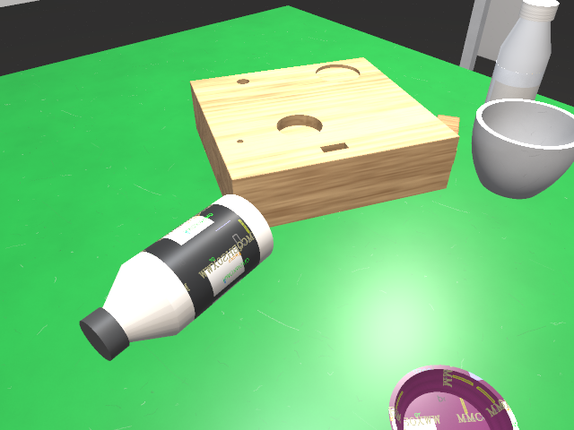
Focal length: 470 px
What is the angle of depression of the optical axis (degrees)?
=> 40
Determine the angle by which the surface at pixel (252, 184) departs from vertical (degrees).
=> 0
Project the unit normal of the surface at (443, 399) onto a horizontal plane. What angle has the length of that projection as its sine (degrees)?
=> 0
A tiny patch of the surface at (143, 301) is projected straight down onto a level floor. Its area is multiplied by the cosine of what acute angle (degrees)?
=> 46
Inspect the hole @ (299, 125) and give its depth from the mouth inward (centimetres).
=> 1
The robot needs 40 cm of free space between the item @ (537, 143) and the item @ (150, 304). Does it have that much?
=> No
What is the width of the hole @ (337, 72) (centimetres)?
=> 5
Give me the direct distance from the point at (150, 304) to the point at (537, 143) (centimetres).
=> 39
